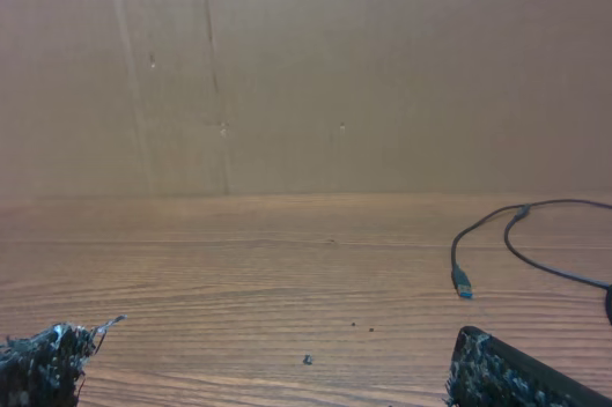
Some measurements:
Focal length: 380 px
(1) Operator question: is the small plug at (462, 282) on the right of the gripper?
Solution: Yes.
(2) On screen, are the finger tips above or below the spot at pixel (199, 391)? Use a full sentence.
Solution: The finger tips appear above the spot at pixel (199, 391) in the frame.
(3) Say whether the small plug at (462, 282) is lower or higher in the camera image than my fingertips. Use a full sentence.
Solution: In the camera image, the small plug at (462, 282) appears higher than the fingertips.
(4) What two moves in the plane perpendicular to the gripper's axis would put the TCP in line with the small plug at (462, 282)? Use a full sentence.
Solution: Move the gripper 200 mm to the right and 167 mm down.
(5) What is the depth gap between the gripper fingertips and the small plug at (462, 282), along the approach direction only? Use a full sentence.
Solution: Only counting the approach direction, the small plug at (462, 282) is forward of the fingertip plane by 257 mm.
